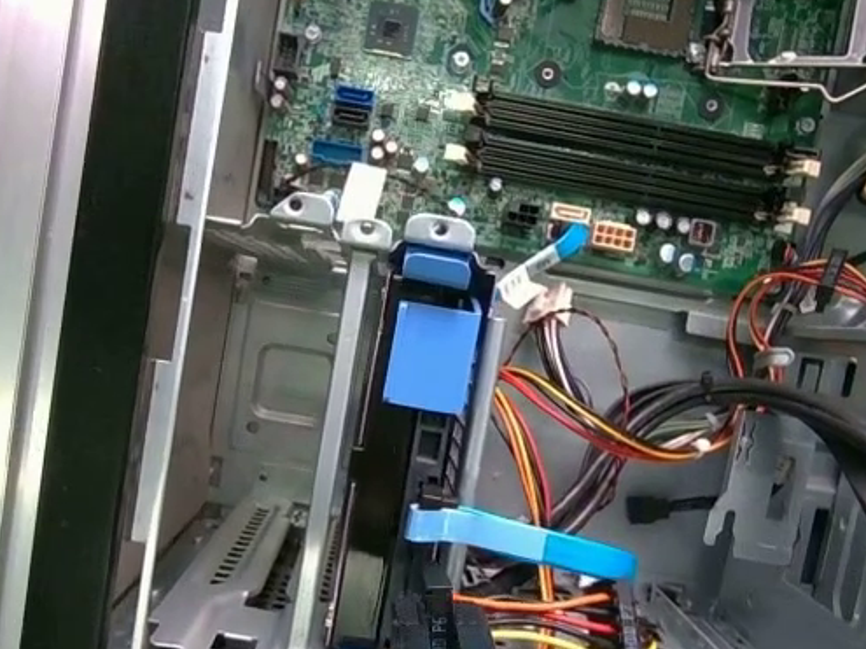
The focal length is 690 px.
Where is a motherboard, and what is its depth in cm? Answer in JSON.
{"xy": [520, 74], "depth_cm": 30.5}
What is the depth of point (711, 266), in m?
0.313
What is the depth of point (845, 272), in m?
0.280
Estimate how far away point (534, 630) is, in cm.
16.4
